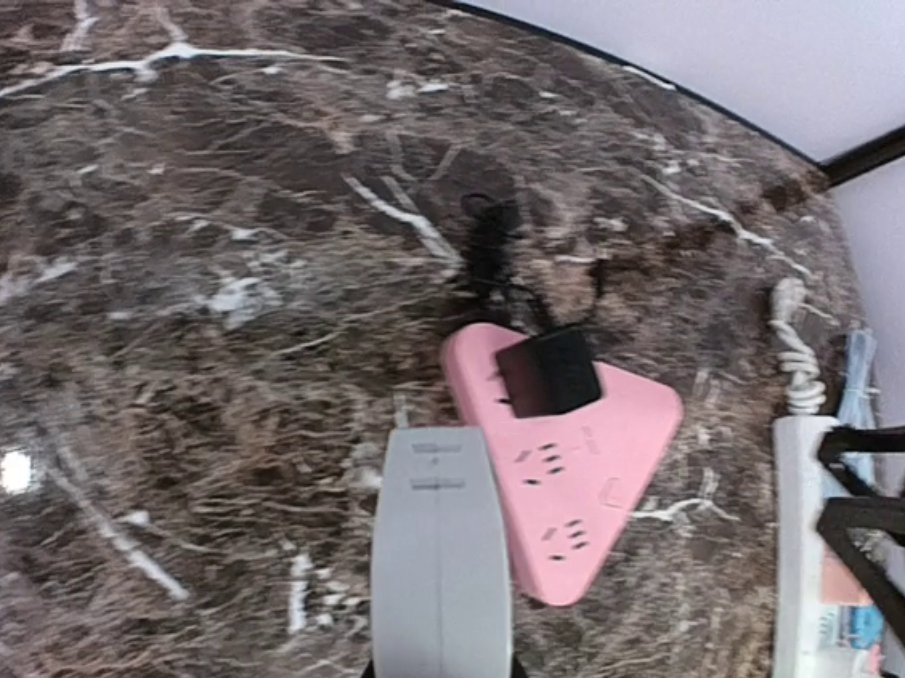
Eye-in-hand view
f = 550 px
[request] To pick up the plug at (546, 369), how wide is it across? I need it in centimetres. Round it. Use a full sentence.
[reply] A grasp on the plug at (546, 369) requires a jaw opening of about 4 centimeters.
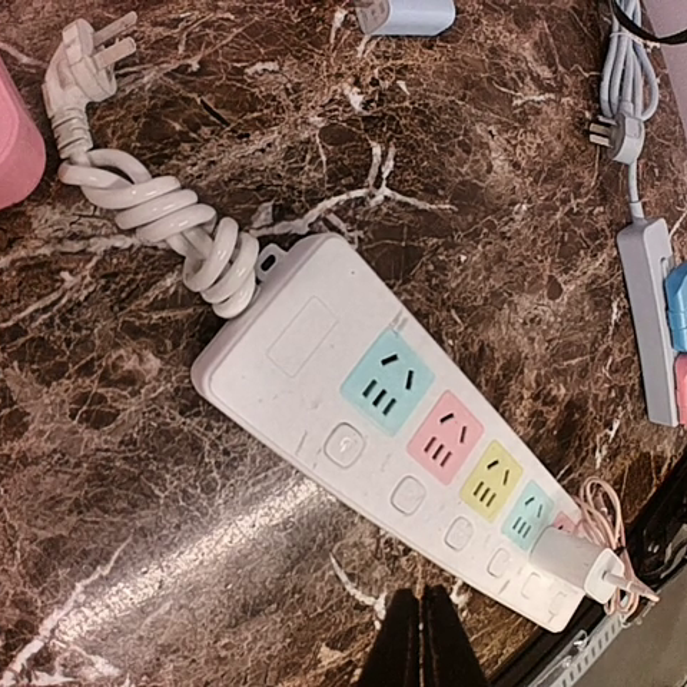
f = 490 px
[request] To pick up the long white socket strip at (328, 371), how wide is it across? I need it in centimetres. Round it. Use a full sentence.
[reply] A grasp on the long white socket strip at (328, 371) requires a jaw opening of about 8 centimeters.
